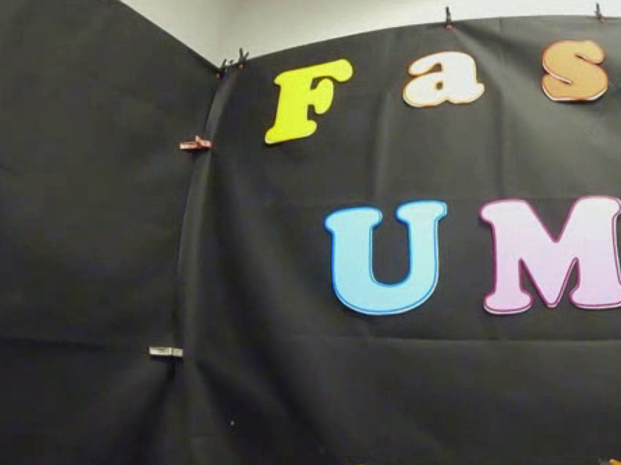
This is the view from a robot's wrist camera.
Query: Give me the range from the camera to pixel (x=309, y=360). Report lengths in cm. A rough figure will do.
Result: 108 cm
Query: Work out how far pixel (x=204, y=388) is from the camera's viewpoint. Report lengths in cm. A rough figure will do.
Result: 120 cm
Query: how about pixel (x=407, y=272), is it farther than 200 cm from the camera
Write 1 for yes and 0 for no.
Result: 0
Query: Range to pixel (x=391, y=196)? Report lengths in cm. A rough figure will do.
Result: 119 cm
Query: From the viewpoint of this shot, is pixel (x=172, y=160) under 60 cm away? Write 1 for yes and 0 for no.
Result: 0
